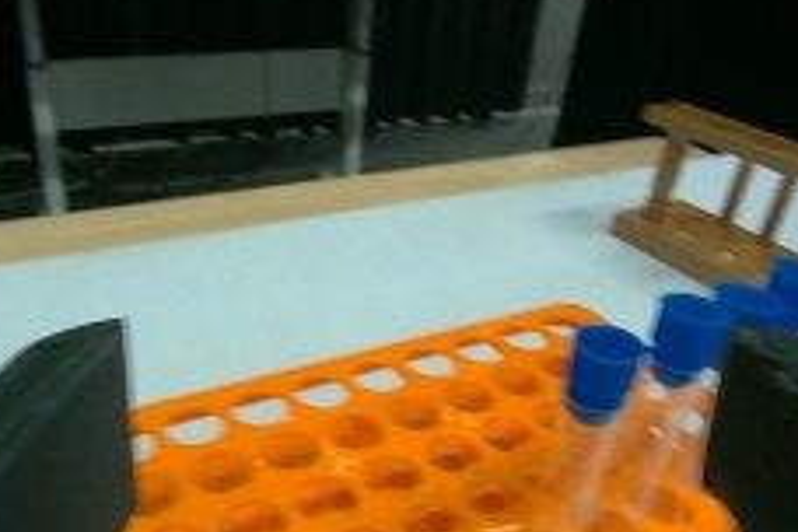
[request] How long is the blue cap at pixel (x=610, y=348)? Tell me briefly.
[reply] Estimated 24 millimetres.
